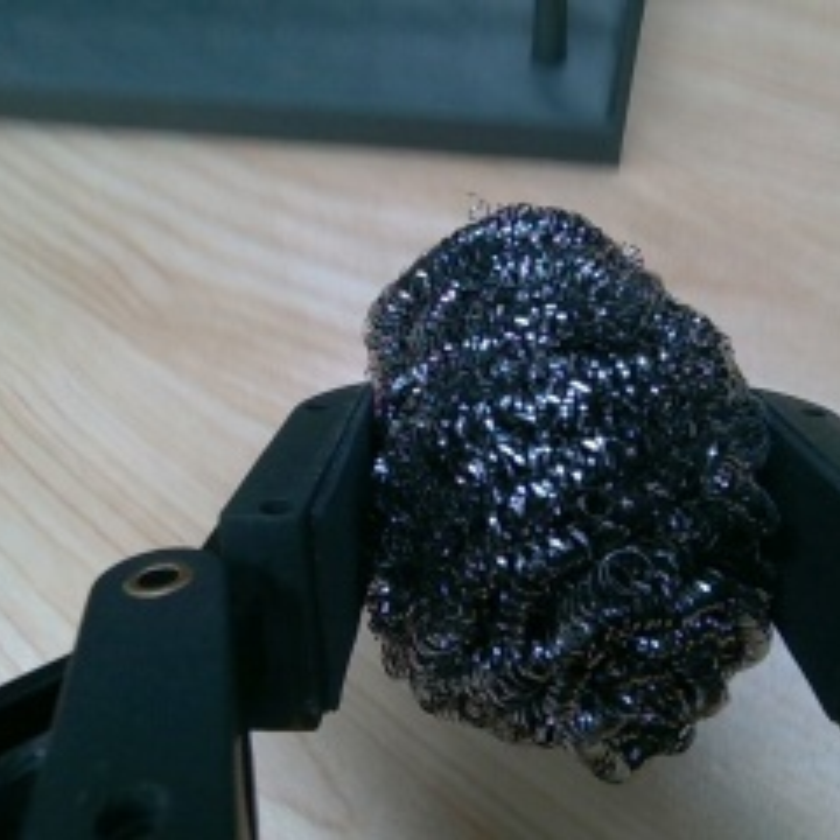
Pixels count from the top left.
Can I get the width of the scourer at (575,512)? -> 0.043 m.
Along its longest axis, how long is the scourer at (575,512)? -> 0.068 m.
